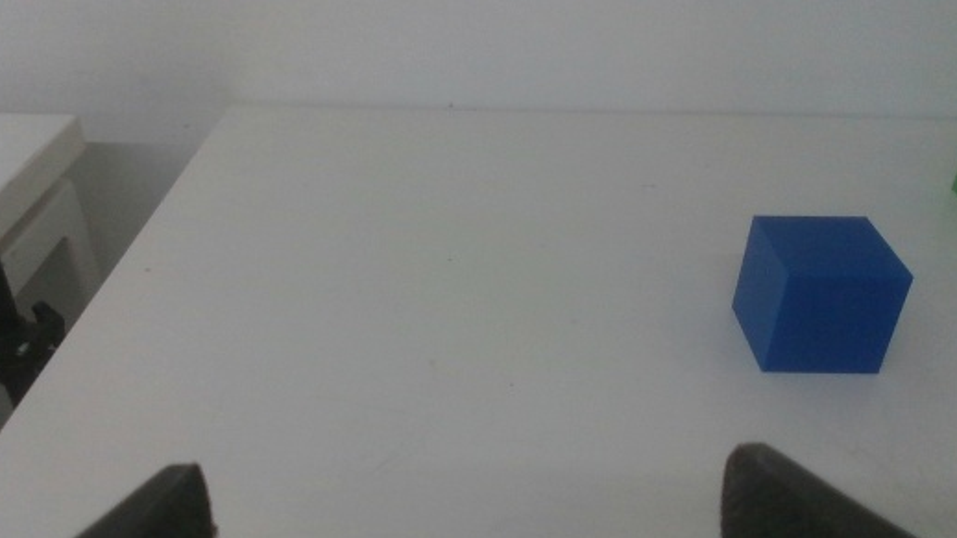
which way to nudge the arm for the blue cube, left or right
[A] right [B] left
A
